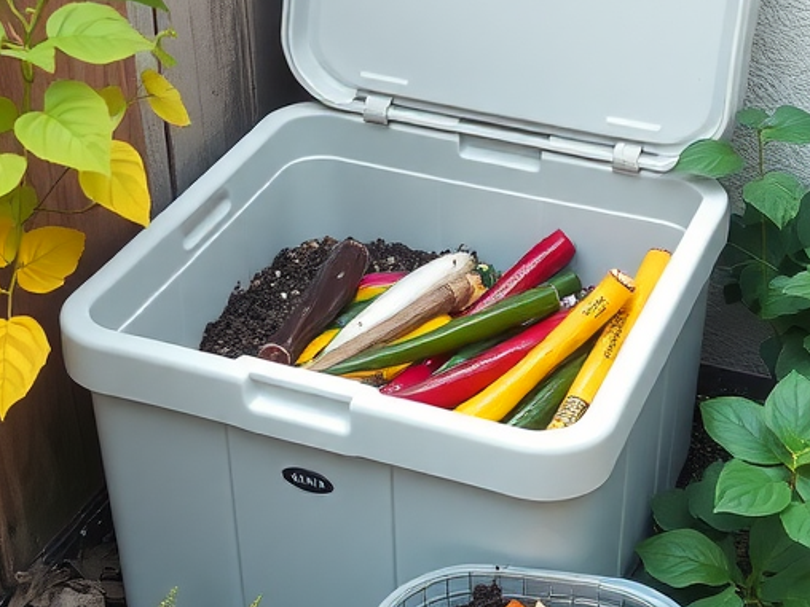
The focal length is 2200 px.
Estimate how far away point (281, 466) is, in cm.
199.3
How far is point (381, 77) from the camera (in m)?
2.320
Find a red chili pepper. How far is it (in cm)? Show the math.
Position in the image: (474, 368)
Edge pixels: (389, 397), (566, 314)
Size in the image = √((566 - 389)² + (397 - 314)²) = 195 px
Actual size ≈ 18.6 cm
Depth = focal length · actual size / size in the image = 2200 · 18.6 / 195 = 209.8 cm
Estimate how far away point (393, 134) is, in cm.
233.3
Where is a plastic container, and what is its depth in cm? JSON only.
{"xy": [436, 137], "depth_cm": 231.6}
